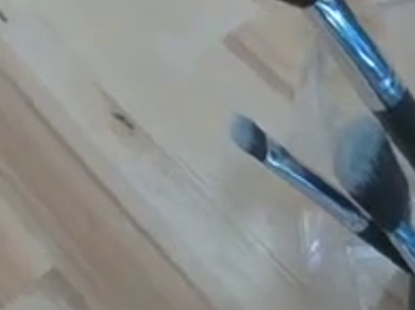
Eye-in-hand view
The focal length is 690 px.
pixel (348, 256) z-depth	25.8cm
distance camera to pixel (20, 32)	29.2cm
pixel (377, 160) compared to pixel (124, 245), nearer	Pixel (377, 160)
range pixel (20, 32) to pixel (124, 245)	10.4cm
pixel (403, 289) depth (from camera)	25.3cm
sensor-to-pixel (15, 309) distance	25.2cm
dist pixel (377, 160) to pixel (15, 309)	15.4cm
depth to pixel (48, 81)	28.4cm
